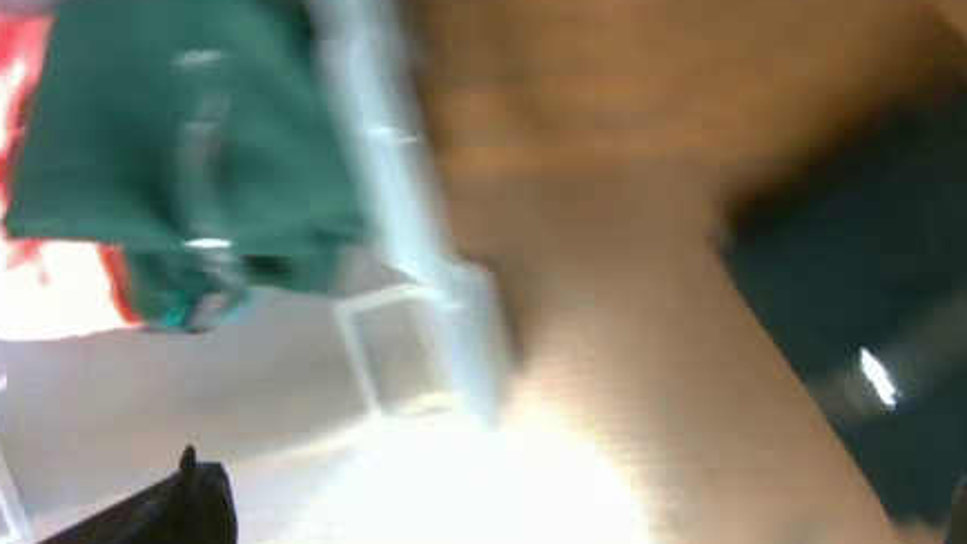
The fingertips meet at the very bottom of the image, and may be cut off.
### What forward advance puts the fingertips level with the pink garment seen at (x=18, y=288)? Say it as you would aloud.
two hundred thirty-six millimetres

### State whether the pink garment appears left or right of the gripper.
left

